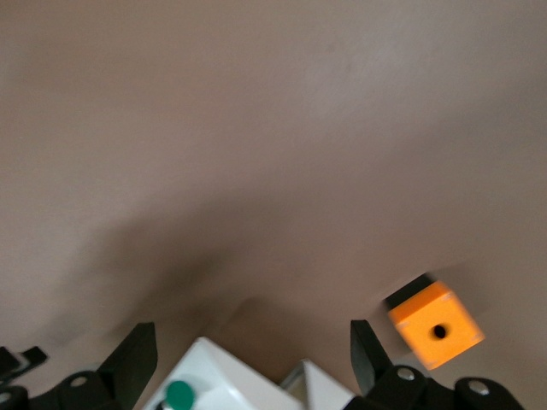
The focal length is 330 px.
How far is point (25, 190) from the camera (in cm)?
44.4
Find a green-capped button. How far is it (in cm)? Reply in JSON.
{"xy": [179, 395], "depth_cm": 37.5}
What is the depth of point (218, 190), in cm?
43.6
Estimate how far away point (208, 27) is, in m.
0.40
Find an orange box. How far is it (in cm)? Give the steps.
Location: (432, 320)
Opposite edges: (415, 294), (456, 355)
Size in pixels = sqrt((456 - 415)^2 + (355 - 294)^2) = 73 px
Actual size ≈ 8.4 cm
Distance from the camera = focal length * actual size / size in pixels = 330 * 8.4 / 73 = 38.0 cm
